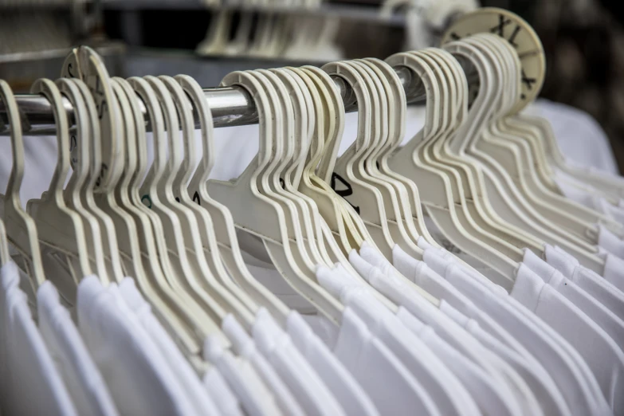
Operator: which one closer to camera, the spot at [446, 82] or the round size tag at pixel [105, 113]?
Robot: the round size tag at pixel [105, 113]
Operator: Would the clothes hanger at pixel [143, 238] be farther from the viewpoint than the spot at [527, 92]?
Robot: no
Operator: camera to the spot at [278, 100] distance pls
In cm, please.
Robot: 52.0 centimetres
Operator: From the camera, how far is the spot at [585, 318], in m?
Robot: 0.507 metres
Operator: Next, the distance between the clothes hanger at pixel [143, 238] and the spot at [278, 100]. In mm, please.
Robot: 126 millimetres
